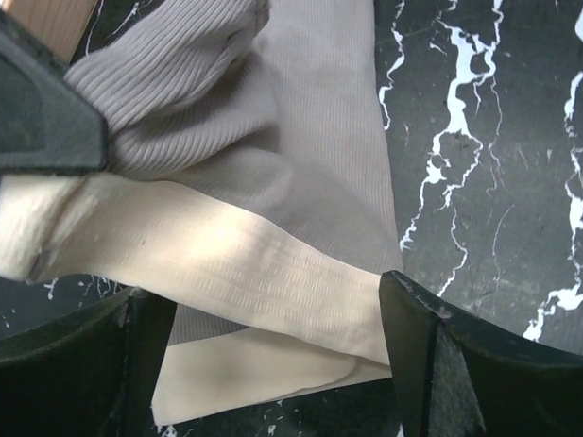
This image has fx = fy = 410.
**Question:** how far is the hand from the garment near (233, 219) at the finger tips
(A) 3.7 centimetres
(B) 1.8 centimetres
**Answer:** A

